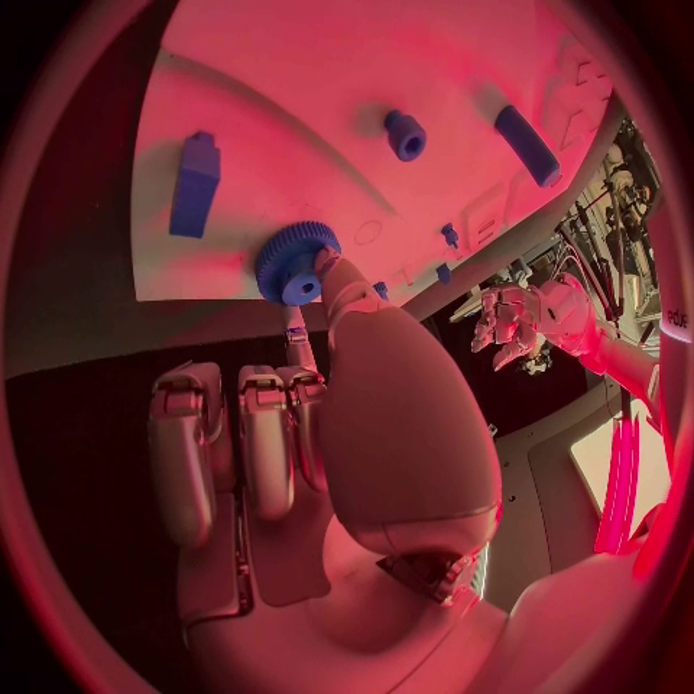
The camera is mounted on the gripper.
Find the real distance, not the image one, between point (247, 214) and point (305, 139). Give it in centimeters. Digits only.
4.1
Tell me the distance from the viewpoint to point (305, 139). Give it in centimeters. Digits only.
6.2
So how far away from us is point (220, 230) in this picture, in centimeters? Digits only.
8.2
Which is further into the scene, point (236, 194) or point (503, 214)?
point (503, 214)
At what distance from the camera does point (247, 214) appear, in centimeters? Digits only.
8.3
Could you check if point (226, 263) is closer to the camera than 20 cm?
yes
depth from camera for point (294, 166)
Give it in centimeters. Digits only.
7.2
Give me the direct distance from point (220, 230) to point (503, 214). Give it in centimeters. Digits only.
29.1
